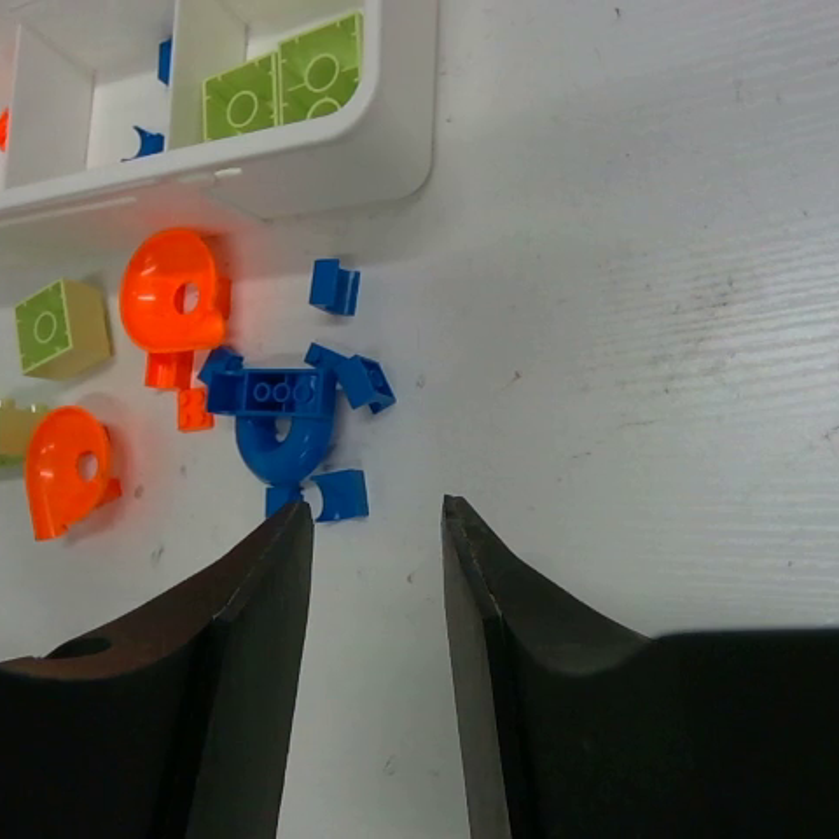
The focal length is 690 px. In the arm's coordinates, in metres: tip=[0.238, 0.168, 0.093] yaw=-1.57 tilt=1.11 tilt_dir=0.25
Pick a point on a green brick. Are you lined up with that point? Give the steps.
Green brick: at (60, 322)
Going straight down, the gripper lands at: (492, 521)
Offset right in the image ≈ -0.172 m
Offset up in the image ≈ 0.084 m
Image right, in the arm's axes = (cos(yaw), sin(yaw)) = (cos(-1.57), sin(-1.57)) = (0.001, -1.000)
Image up, in the arm's axes = (-sin(yaw), cos(yaw)) = (1.000, 0.001)
Move = offset right × image right + offset up × image up = -0.172 × (0.001, -1.000) + 0.084 × (1.000, 0.001) = (0.084, 0.172) m
Target = tip + move = (0.238, 0.168) + (0.084, 0.172) = (0.322, 0.340) m
Distance to move = √(0.084² + 0.172²) = 0.191 m
Lined up (within 0.02 m)? 0.191 ≥ 0.02, so no
